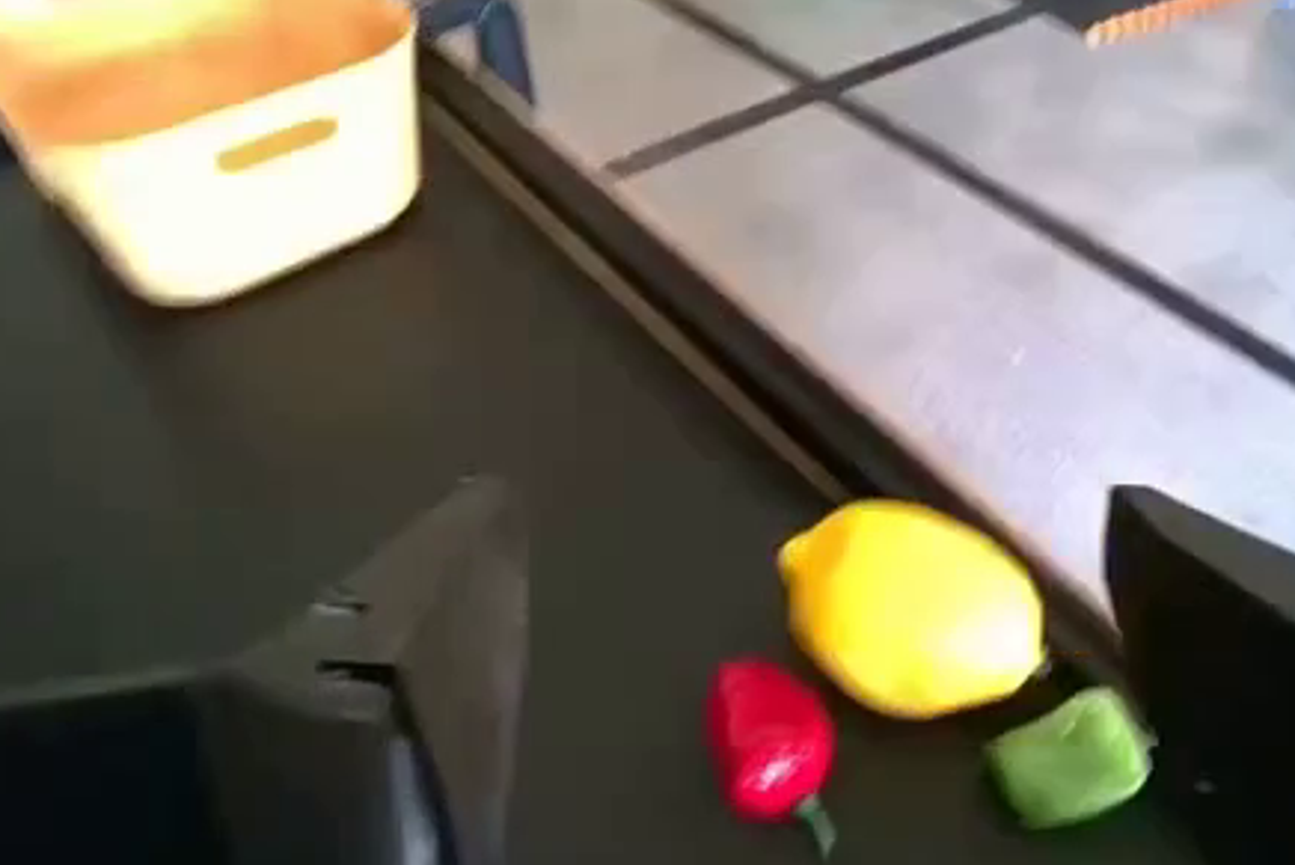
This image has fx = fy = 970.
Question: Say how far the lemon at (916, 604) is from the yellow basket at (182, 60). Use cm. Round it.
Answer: 47

